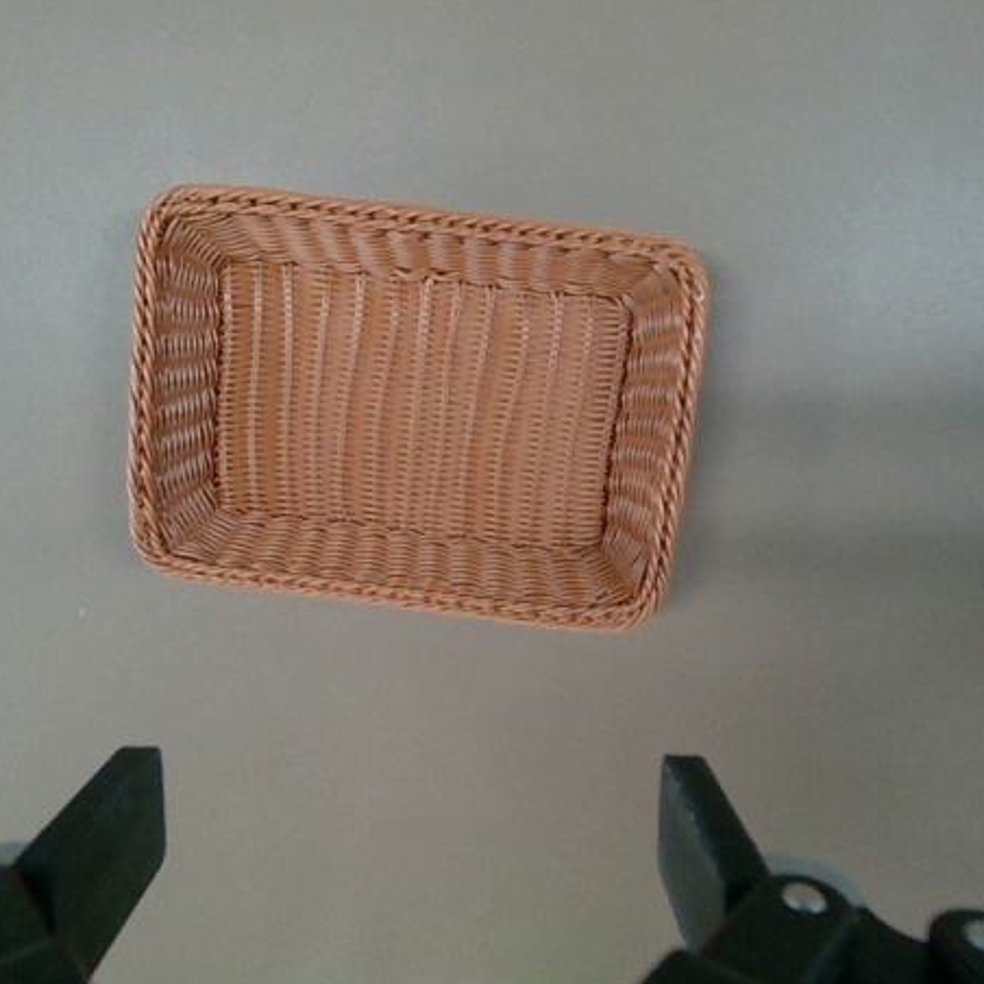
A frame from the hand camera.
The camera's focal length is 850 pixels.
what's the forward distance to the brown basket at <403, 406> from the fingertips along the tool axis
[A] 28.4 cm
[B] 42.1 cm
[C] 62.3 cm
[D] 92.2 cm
[B] 42.1 cm
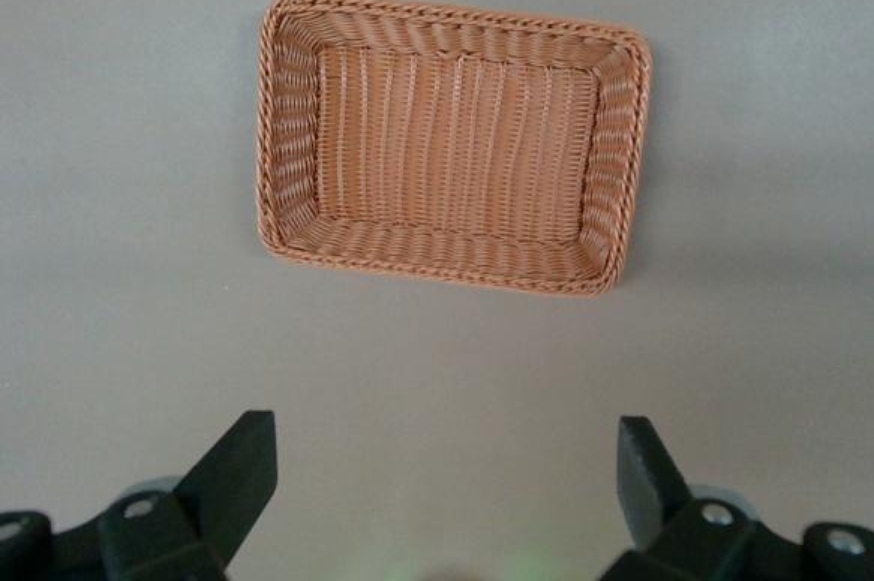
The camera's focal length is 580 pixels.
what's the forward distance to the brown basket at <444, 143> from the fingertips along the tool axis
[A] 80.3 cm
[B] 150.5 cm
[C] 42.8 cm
[C] 42.8 cm
